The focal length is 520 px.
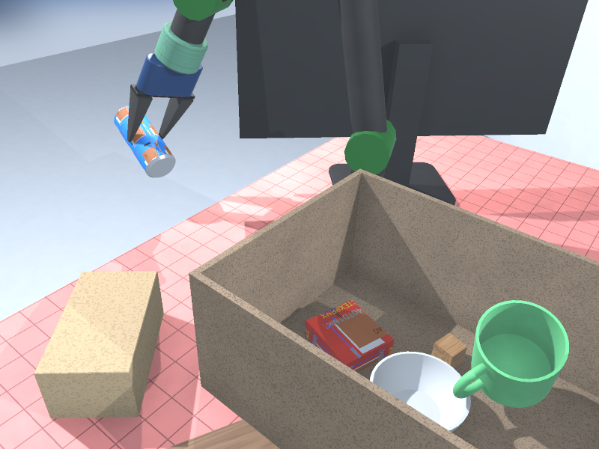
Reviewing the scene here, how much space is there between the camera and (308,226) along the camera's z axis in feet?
2.119

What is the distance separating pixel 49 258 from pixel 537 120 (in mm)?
2057

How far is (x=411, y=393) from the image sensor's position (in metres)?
0.602

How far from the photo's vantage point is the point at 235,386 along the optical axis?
552 millimetres

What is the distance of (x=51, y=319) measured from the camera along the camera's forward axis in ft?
2.267

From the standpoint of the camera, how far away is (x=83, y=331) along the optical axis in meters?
0.575

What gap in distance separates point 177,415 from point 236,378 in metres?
0.093

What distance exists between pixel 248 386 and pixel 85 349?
179 millimetres

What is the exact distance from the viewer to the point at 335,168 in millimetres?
1049

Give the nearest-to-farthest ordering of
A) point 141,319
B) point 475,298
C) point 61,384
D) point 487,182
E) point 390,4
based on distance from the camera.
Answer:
point 61,384 → point 141,319 → point 475,298 → point 390,4 → point 487,182

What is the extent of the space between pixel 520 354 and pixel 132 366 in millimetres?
423

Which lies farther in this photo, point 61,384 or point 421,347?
point 421,347

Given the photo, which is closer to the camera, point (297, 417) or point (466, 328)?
point (297, 417)

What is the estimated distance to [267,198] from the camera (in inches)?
37.94

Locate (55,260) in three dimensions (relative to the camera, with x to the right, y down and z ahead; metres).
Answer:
(-1.063, 0.158, 2.276)

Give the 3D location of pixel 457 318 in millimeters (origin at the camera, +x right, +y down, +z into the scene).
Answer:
(212, 126, 698)

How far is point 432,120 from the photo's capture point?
940 mm
